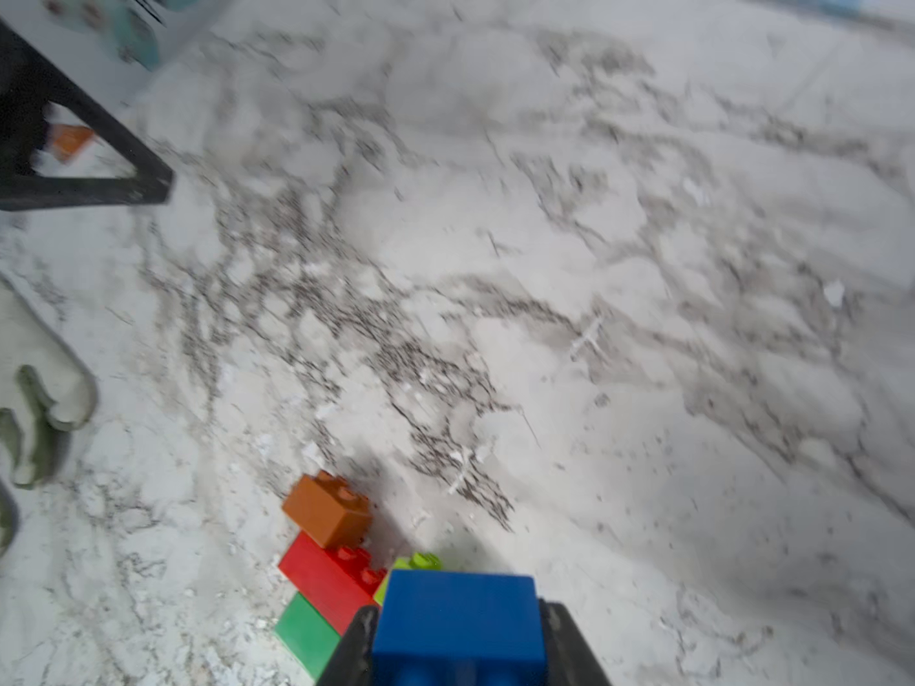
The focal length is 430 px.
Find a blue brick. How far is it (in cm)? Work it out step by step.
Position in the image: (461, 639)
Edges: (374, 672), (545, 672)
Apparent span = 545 - 374 = 171 px
Physical span ≈ 3.0 cm
Distance = focal length * physical span / apparent span = 430 * 3.0 / 171 = 7.5 cm
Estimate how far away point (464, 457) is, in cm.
22.9
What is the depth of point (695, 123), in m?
0.258
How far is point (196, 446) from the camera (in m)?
0.280
